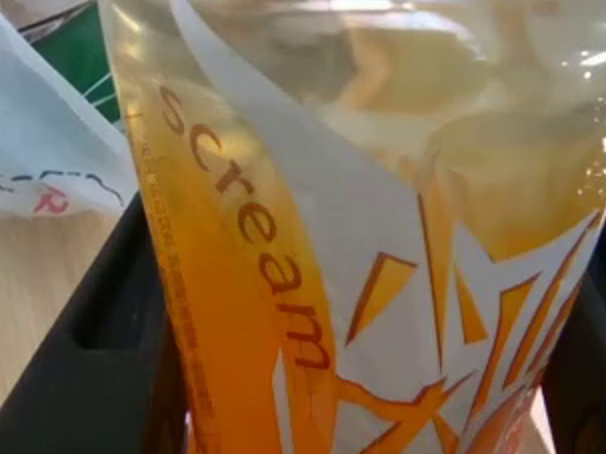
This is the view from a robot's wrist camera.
Q1. If I'm looking through this camera, how far away is the surface at <317, 231>?
[A] 35 mm
[B] 67 mm
A1. B

Q2. how far away is the surface at <393, 173> from the camera in this shot
[A] 115 mm
[B] 65 mm
A2. B

Q3. quick check: the surface at <339, 437> or the surface at <29, 149> closer to cam?
[A] the surface at <339, 437>
[B] the surface at <29, 149>
A3. A

Q4. Where along the depth axis is the surface at <361, 303>, counting from the camera?
[A] 152 mm
[B] 33 mm
[C] 71 mm
[D] 15 mm
A4. C

Q5. Does the surface at <167, 161> sit beyond the 120 mm mark from the camera?
[A] Yes
[B] No
A5. B

Q6. Kindly provide the distance between the surface at <361, 303> and the surface at <393, 173>. Use millimetres. No need to be exact.
A6. 15 mm

Q7. What is the distance between the camera and the surface at <211, 107>?
[A] 64 mm
[B] 34 mm
A7. A

